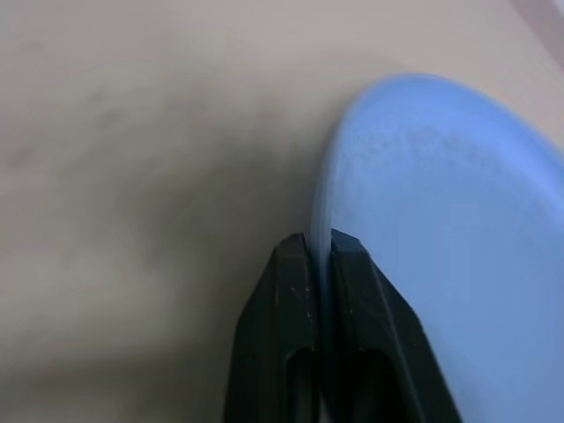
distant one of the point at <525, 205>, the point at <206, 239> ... The point at <525, 205>
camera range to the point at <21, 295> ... 7.5 cm
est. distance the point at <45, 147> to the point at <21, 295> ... 3.8 cm
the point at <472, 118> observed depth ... 17.5 cm
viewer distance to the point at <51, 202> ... 8.5 cm
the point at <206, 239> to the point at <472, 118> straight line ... 15.1 cm
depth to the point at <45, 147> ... 8.8 cm
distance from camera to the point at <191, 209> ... 10.0 cm
